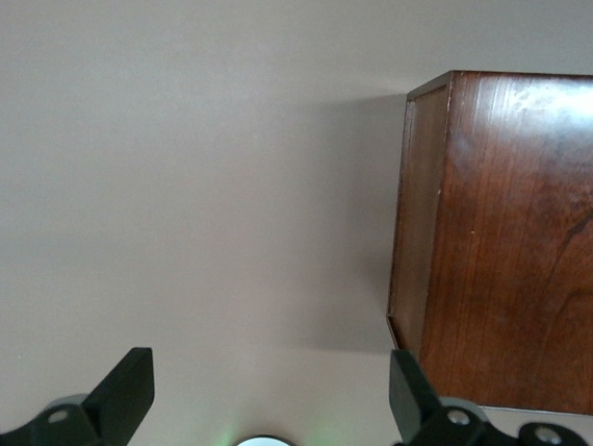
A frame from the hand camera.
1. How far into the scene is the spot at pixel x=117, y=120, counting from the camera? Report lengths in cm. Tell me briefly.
Looks like 61 cm.
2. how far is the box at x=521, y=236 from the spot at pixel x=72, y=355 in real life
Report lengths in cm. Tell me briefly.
The distance is about 72 cm.
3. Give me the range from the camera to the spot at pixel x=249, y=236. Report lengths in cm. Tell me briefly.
About 63 cm.
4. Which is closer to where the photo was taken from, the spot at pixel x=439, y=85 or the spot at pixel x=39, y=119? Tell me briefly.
The spot at pixel x=439, y=85 is closest.
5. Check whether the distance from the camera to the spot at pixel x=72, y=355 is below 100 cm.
yes
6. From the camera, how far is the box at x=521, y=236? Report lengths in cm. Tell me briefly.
Looks like 39 cm.
